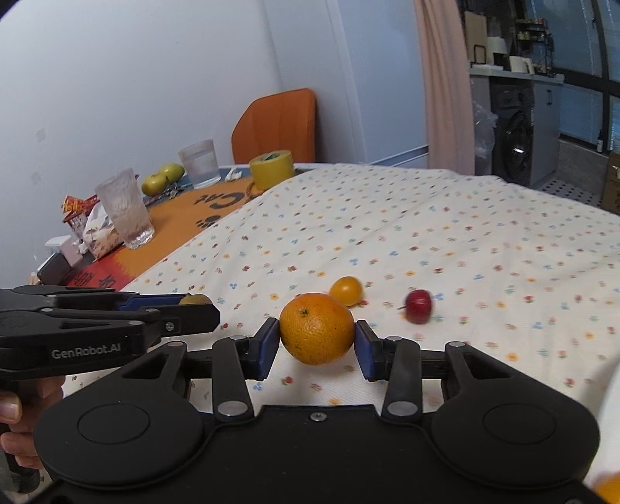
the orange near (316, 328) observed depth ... 130 millimetres.
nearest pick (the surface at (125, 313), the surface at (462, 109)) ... The surface at (125, 313).
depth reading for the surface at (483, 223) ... 288 millimetres.
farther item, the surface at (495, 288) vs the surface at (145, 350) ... The surface at (495, 288).
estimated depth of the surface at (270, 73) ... 1138 millimetres.
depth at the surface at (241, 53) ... 1039 millimetres.
